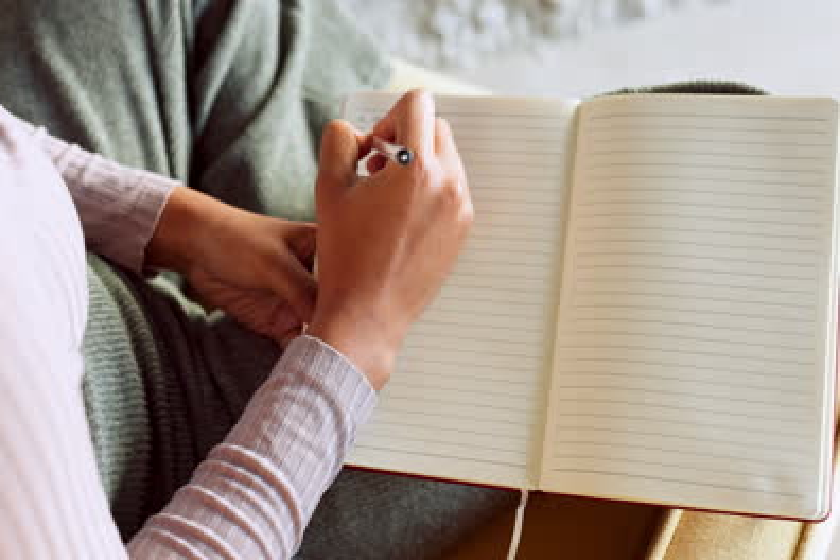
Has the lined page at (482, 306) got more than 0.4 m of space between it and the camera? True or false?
True
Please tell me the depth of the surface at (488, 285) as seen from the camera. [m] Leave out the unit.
0.928
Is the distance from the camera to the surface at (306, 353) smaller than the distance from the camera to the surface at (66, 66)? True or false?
True
